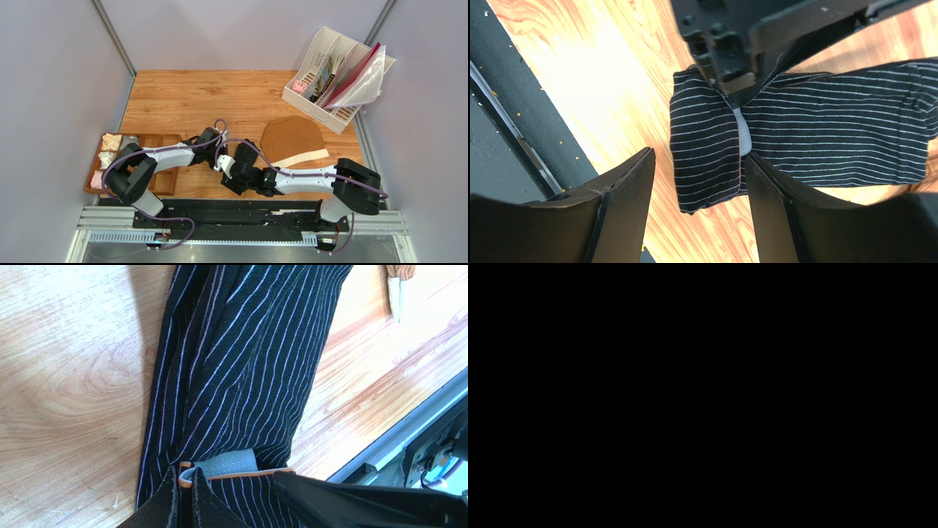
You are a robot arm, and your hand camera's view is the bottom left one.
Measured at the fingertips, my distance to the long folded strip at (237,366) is 2 inches.
